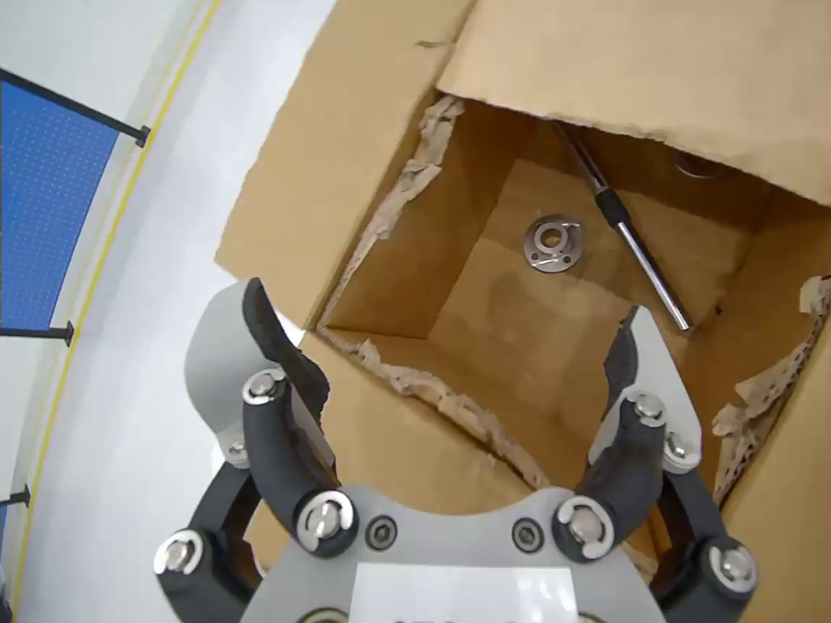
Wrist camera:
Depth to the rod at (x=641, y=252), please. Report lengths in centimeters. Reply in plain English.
In camera coordinates, the rod at (x=641, y=252) has a depth of 29 centimeters.
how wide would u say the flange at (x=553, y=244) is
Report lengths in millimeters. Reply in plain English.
A grasp on the flange at (x=553, y=244) requires a jaw opening of about 56 millimeters.
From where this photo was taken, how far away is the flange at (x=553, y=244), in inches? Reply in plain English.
The flange at (x=553, y=244) is at a depth of 13 inches.
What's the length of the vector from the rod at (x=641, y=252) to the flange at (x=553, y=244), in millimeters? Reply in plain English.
Straight-line distance, the rod at (x=641, y=252) to the flange at (x=553, y=244): 76 millimeters.
